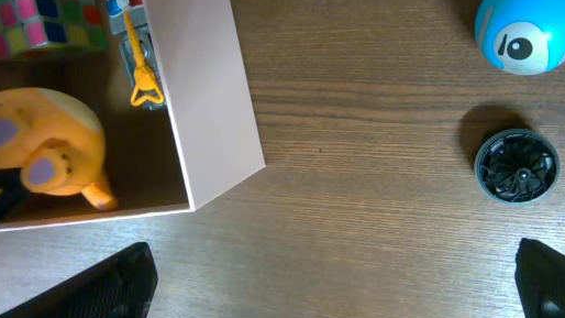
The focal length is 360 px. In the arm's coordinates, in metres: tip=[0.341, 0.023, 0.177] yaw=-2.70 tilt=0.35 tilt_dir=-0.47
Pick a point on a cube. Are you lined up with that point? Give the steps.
Cube: pixel (36, 4)
Spot straight below the gripper: (381, 141)
Offset right in the image ≈ -0.249 m
Offset up in the image ≈ 0.101 m
Image right, in the arm's axes = (cos(yaw), sin(yaw)) = (cos(-2.70), sin(-2.70)) = (-0.904, -0.427)
Image up, in the arm's axes = (-sin(yaw), cos(yaw)) = (0.427, -0.904)
Move = offset right · image right + offset up · image up = -0.249 · (-0.904, -0.427) + 0.101 · (0.427, -0.904) = (0.268, 0.015) m
Goal = tip + move = (0.341, 0.023) + (0.268, 0.015) = (0.609, 0.038) m
Distance to move = √(0.268² + 0.015²) = 0.268 m
Lined up (within 0.02 m)? 0.268 ≥ 0.02, so no
